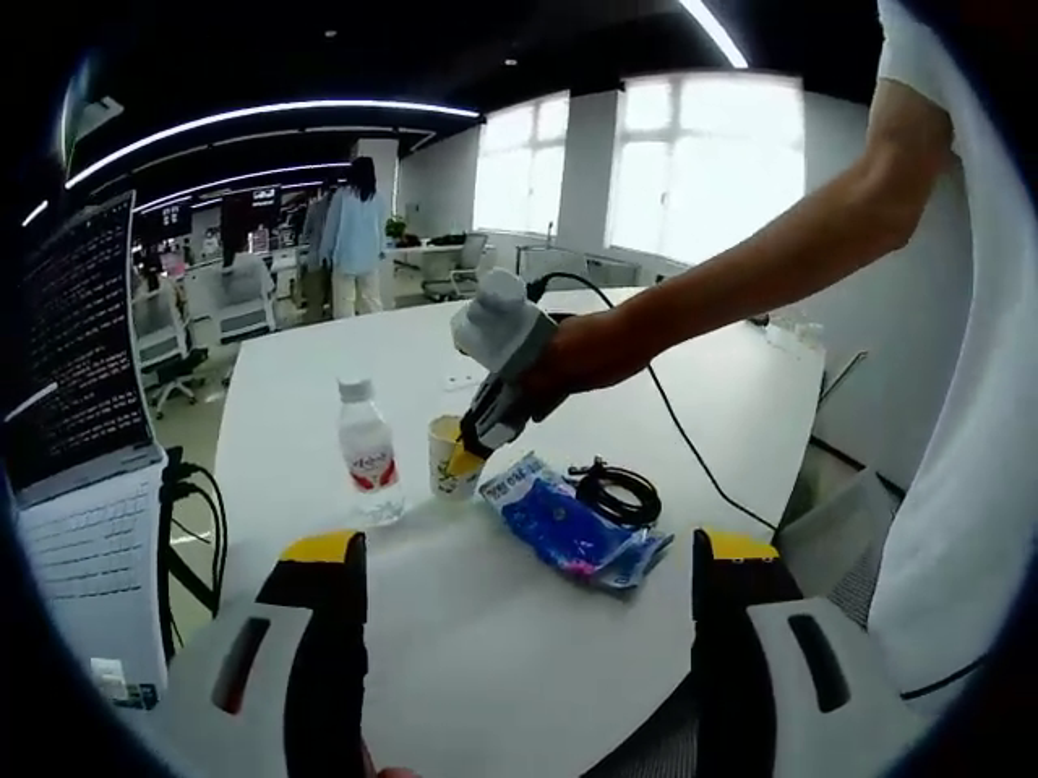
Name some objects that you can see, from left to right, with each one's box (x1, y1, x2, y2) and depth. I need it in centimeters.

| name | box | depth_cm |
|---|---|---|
| clear plastic bottle | [339, 379, 405, 528] | 28.4 |
| office chair | [422, 233, 495, 301] | 327.4 |
| paper cup | [428, 415, 483, 501] | 35.6 |
| blue plastic packet | [480, 452, 673, 590] | 35.5 |
| coiled black cable | [568, 457, 662, 528] | 40.2 |

